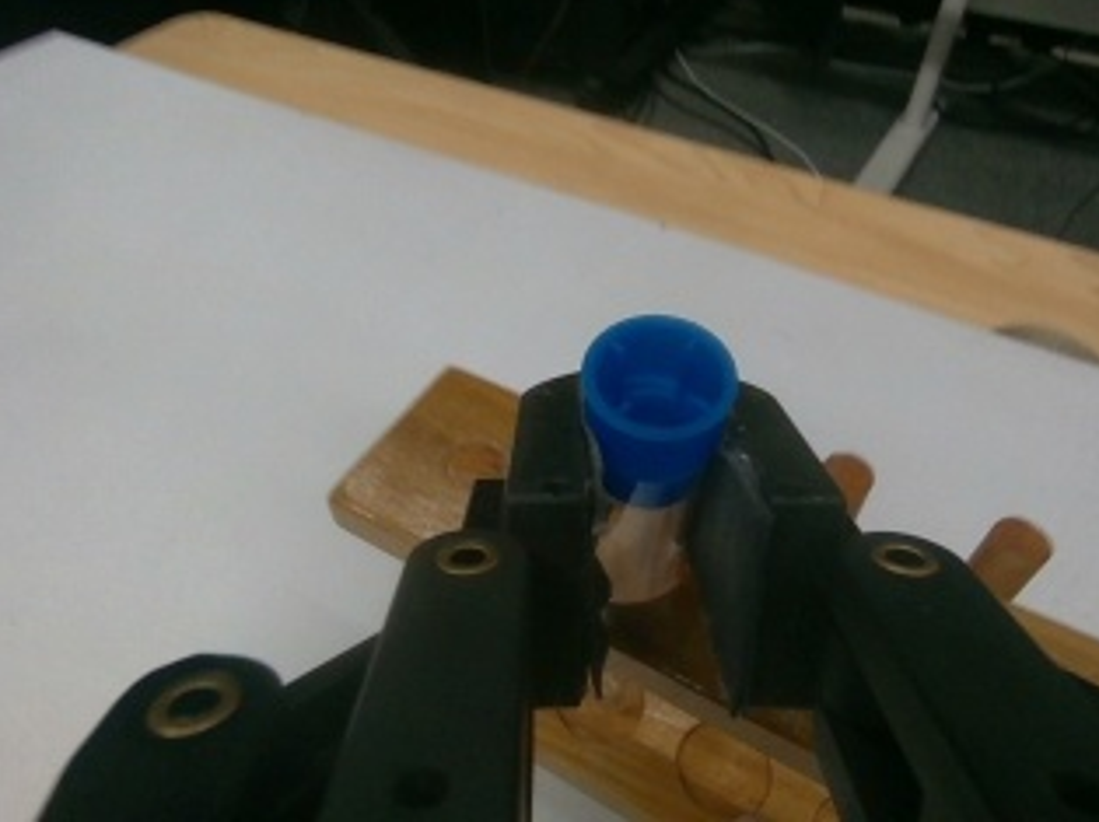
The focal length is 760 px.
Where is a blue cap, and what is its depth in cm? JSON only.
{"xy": [656, 362], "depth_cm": 7.4}
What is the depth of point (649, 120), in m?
1.587
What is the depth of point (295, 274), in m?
0.296
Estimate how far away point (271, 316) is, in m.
0.280
